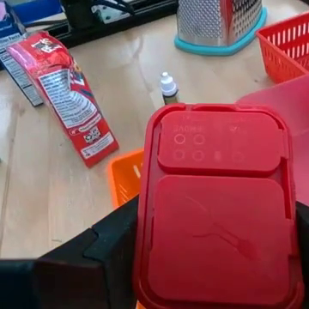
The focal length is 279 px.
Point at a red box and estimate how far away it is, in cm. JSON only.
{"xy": [218, 206], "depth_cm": 8.1}
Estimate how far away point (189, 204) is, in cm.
8.2
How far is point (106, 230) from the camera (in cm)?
7.2
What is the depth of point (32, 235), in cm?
26.3
